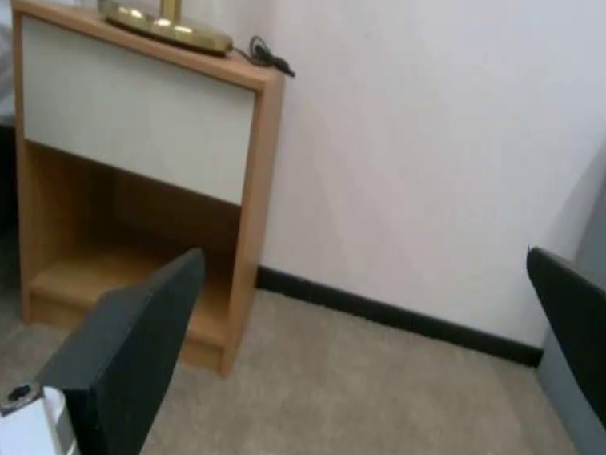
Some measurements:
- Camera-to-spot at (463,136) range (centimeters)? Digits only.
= 94.1
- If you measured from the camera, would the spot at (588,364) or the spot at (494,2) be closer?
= spot at (588,364)
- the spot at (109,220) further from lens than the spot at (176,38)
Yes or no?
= yes
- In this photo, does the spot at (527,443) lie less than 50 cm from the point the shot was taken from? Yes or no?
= no
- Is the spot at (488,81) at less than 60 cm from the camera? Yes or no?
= no
